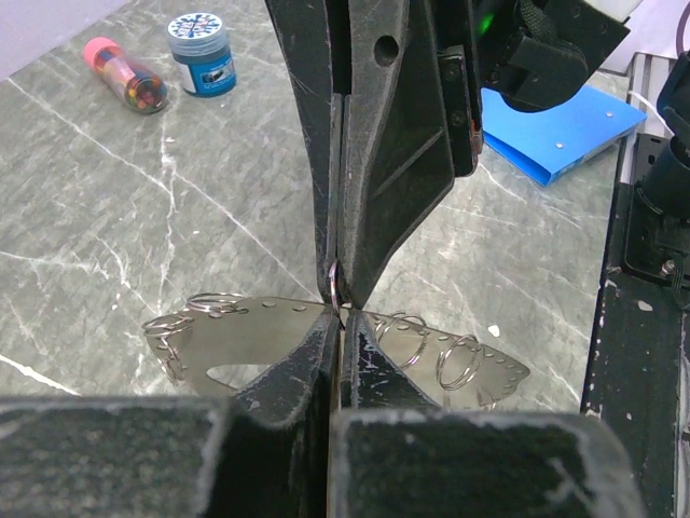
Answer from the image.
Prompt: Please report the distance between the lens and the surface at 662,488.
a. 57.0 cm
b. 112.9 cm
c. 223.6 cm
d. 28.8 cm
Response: d.

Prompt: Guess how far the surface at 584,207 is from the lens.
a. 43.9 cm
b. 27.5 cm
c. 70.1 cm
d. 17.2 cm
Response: a.

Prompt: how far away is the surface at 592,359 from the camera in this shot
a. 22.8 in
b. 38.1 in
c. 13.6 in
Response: c.

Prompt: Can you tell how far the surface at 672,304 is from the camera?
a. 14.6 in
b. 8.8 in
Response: a.

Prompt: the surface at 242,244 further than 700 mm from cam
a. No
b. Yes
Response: a.

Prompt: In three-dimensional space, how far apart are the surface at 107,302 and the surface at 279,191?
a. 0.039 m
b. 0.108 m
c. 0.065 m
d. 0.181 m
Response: d.

